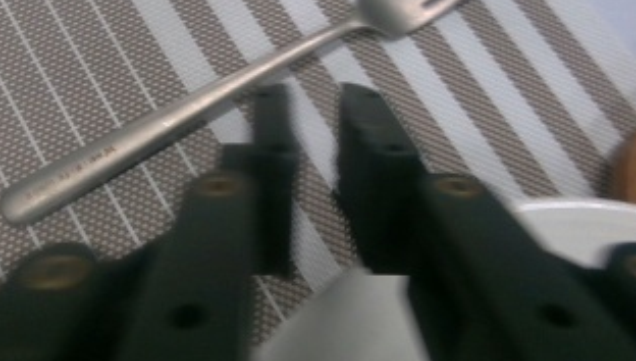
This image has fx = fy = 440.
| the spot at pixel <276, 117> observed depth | 0.095 metres |
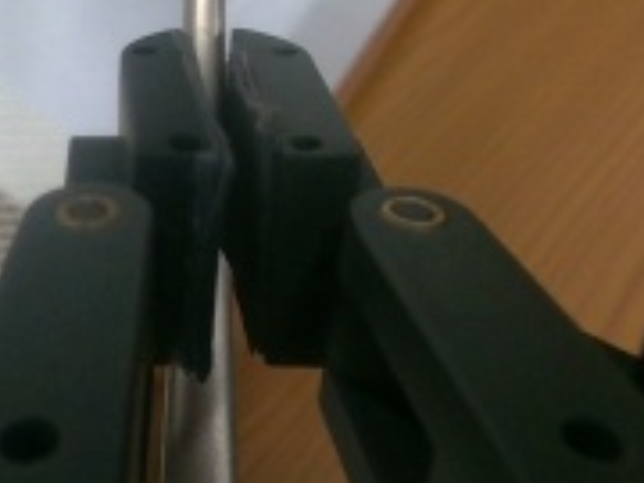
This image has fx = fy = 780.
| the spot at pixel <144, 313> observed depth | 0.065 metres |
